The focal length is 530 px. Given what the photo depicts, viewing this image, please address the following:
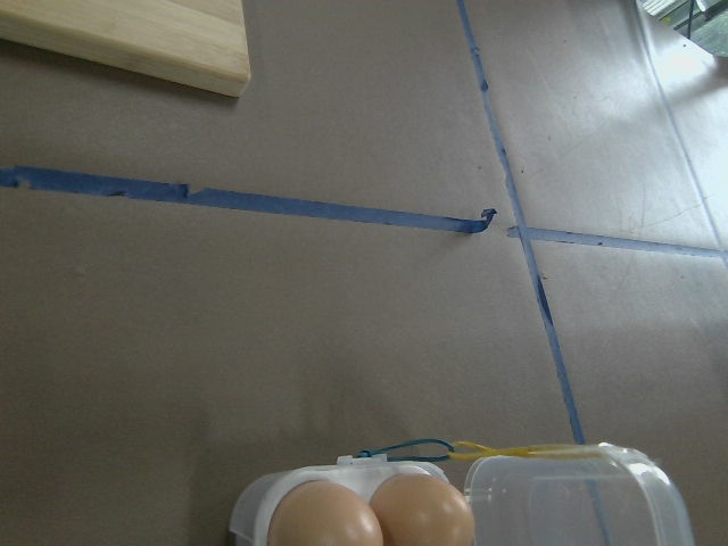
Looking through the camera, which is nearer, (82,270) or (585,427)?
(82,270)

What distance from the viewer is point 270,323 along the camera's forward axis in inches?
10.50

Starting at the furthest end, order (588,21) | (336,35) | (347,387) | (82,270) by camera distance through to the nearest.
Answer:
1. (588,21)
2. (336,35)
3. (347,387)
4. (82,270)

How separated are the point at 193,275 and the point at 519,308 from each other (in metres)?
0.239

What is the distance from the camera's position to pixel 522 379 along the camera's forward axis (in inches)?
14.41

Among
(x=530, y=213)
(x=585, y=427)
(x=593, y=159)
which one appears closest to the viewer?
(x=585, y=427)

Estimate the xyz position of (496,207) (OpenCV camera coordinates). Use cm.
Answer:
(10.3, -5.3, 41.2)

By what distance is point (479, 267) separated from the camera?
0.377 metres

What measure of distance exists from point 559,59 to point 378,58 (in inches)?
10.92

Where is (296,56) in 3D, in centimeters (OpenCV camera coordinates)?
(-4.3, -14.0, 33.6)

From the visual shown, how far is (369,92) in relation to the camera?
1.203 ft

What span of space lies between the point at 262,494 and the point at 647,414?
14.36 inches

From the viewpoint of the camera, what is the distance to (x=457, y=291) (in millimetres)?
356

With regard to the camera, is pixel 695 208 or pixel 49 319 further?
pixel 695 208

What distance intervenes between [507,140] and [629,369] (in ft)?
0.726

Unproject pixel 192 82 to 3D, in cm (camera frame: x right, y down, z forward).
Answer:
(-9.1, -10.3, 28.0)

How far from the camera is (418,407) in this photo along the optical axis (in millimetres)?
305

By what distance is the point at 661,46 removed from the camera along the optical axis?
79.5cm

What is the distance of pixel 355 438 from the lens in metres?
0.275

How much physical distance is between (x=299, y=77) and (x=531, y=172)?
227 millimetres

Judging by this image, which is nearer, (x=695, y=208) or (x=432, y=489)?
(x=432, y=489)

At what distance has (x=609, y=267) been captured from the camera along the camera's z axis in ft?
1.593

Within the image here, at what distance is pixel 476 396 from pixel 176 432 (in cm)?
18.6
